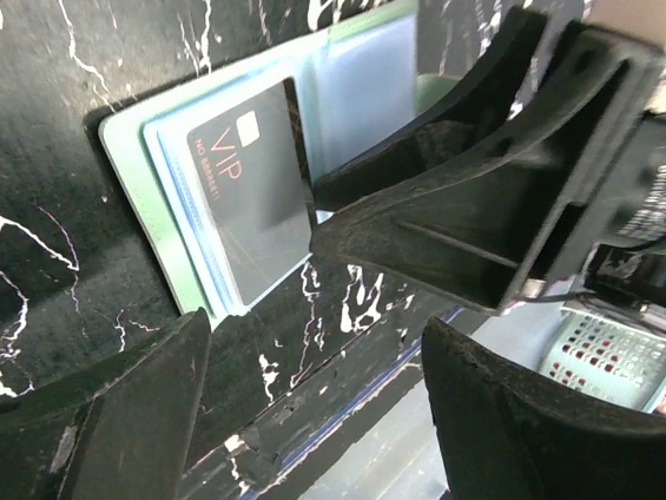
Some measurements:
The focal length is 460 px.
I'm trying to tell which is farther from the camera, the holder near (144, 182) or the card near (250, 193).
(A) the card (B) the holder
(A) the card

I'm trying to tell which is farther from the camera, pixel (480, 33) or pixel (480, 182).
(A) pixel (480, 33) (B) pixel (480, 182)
(A) pixel (480, 33)

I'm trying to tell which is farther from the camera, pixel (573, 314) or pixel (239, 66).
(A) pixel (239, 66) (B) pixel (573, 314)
(B) pixel (573, 314)

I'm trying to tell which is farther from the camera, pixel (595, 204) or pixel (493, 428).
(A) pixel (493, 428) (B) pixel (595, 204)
(B) pixel (595, 204)

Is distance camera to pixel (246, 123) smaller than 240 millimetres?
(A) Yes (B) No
(A) Yes

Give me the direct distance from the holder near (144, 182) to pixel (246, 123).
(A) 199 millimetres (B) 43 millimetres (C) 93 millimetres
(B) 43 millimetres

